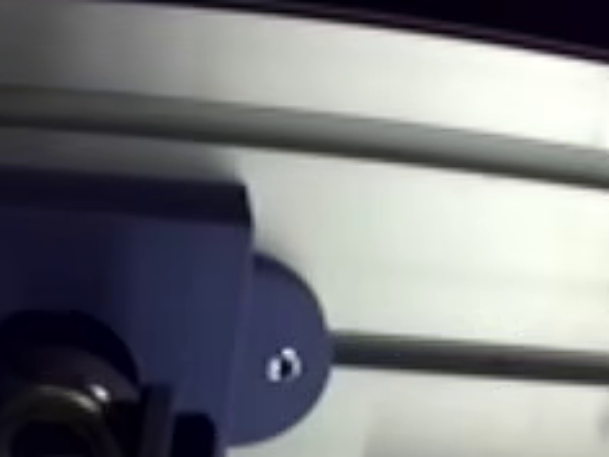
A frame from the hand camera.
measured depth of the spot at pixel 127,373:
18.0 centimetres.
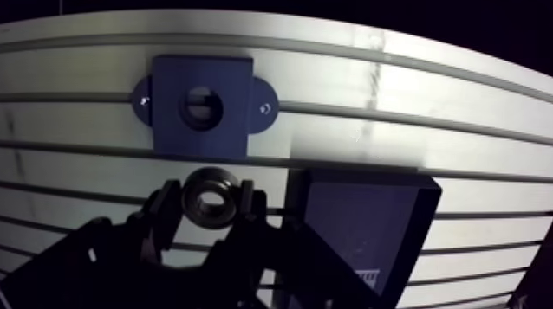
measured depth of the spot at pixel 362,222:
31.0 centimetres.
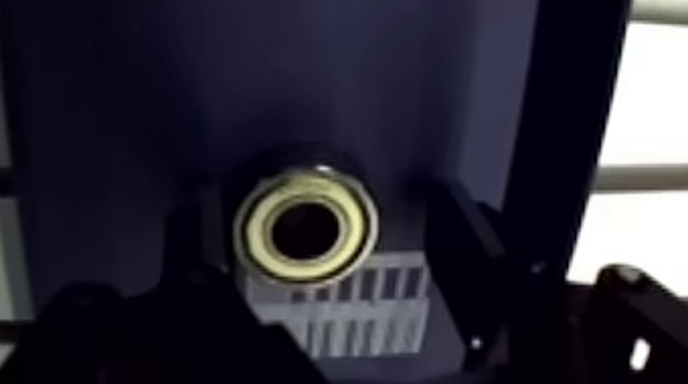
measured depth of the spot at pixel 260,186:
17.3 centimetres.
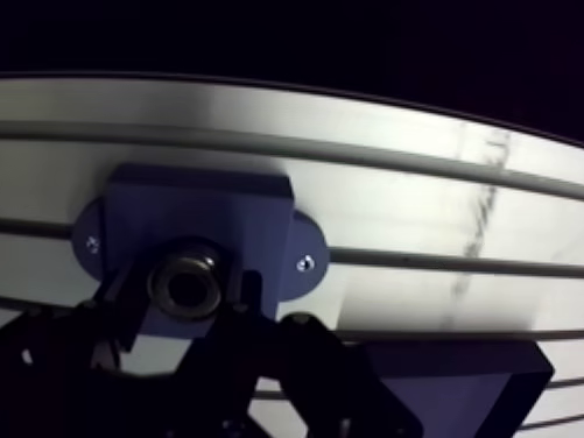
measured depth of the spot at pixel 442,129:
19.0 centimetres.
